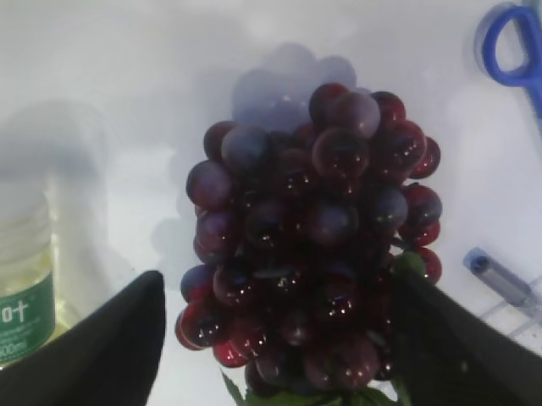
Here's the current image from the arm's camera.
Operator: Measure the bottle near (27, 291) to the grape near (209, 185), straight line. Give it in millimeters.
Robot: 76 mm
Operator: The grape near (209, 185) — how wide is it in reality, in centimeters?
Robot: 1.8 cm
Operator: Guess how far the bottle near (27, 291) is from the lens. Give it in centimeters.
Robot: 15.2 cm
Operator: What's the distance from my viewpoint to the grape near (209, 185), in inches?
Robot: 5.9 in
